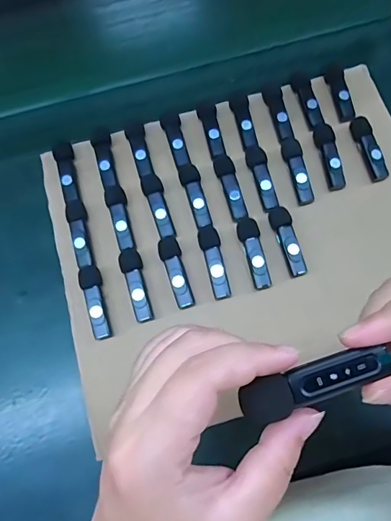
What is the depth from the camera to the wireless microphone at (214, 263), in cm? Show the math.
Edge pixels: (205, 226), (225, 298)
True span parallel to the image plane ≈ 6.7 cm
Span in the image = √((225 - 205)² + (298 - 226)²) = 75 px
Focal length ≈ 420 px
Depth = focal length · true span / span in the image = 420 · 6.7 / 75 = 37.5 cm
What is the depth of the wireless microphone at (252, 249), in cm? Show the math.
Edge pixels: (244, 217), (263, 289)
True span parallel to the image plane ≈ 6.7 cm
Span in the image = √((263 - 244)² + (289 - 217)²) = 74 px
Depth = focal length · true span / span in the image = 420 · 6.7 / 74 = 38.0 cm
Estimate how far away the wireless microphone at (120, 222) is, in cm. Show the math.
Edge pixels: (112, 186), (125, 250)
True span parallel to the image plane ≈ 6.0 cm
Span in the image = √((125 - 112)² + (250 - 186)²) = 65 px
Depth = focal length · true span / span in the image = 420 · 6.0 / 65 = 38.8 cm
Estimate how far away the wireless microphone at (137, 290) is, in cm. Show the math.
Edge pixels: (127, 248), (148, 320)
True span parallel to the image plane ≈ 6.7 cm
Span in the image = √((148 - 127)² + (320 - 248)²) = 75 px
Depth = focal length · true span / span in the image = 420 · 6.7 / 75 = 37.5 cm
